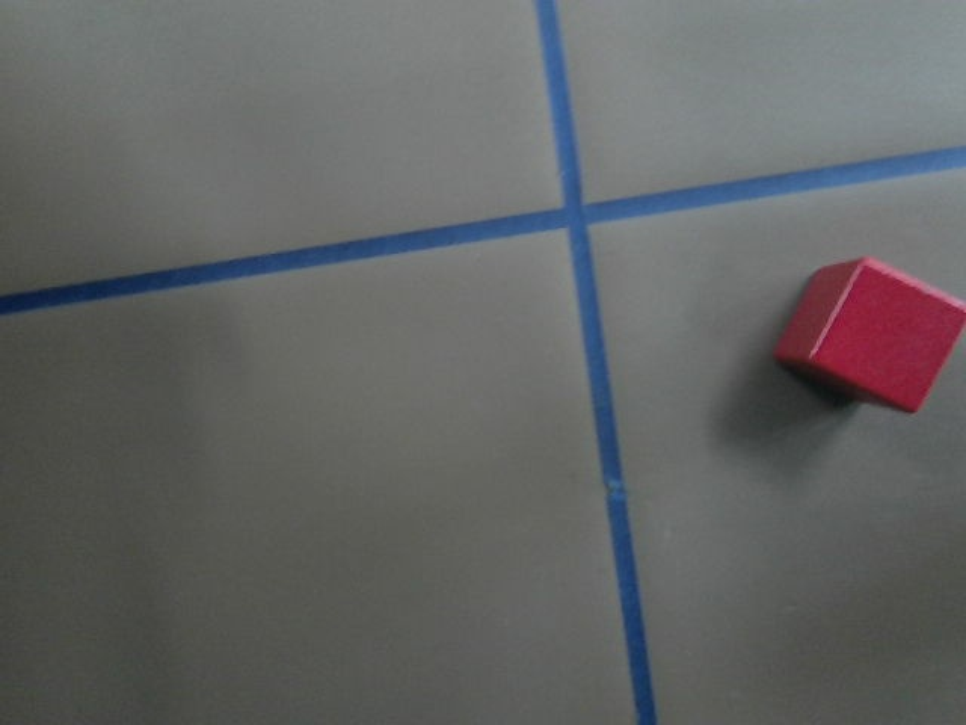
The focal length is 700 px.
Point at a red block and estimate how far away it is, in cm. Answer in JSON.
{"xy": [870, 331], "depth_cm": 27.8}
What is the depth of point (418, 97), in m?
0.325
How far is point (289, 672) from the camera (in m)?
0.367
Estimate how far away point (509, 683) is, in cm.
35.6
